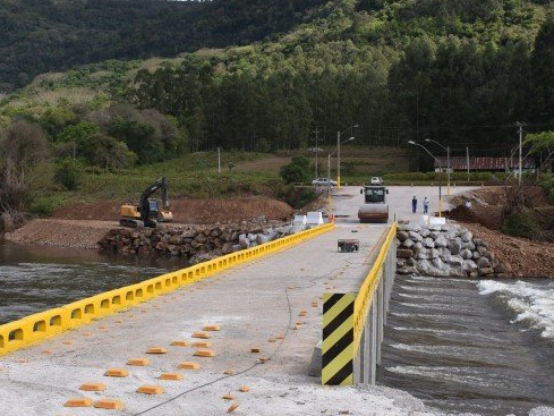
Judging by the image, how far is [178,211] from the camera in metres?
60.3

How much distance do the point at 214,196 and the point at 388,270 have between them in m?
41.5

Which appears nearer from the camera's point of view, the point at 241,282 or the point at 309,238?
the point at 241,282

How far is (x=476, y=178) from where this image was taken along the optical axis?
7245 cm

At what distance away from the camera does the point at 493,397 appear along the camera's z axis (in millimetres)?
13782

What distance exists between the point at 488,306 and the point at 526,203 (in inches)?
962

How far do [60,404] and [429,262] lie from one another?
97.8 feet

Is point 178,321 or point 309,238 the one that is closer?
point 178,321

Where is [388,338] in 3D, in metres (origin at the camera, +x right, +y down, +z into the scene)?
(2.94, 3.46, 19.25)

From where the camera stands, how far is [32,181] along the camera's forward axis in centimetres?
6341

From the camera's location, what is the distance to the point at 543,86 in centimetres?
7458

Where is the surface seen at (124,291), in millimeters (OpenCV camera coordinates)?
(-3158, 1731, 14960)

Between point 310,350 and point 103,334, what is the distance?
3.57 metres

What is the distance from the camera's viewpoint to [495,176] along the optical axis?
218 ft

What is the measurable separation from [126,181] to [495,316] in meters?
57.6

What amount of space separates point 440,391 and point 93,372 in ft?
24.1

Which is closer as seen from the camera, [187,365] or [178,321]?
[187,365]

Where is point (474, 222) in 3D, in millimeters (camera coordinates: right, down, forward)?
(12844, 962, 47303)

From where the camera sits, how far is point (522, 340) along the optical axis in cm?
1913

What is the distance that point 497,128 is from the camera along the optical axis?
7914cm

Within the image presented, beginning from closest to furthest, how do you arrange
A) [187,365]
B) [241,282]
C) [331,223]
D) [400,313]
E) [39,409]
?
[39,409] → [187,365] → [241,282] → [400,313] → [331,223]

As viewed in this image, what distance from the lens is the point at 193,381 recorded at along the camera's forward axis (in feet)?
29.9

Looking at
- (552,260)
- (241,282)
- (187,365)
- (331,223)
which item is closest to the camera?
(187,365)
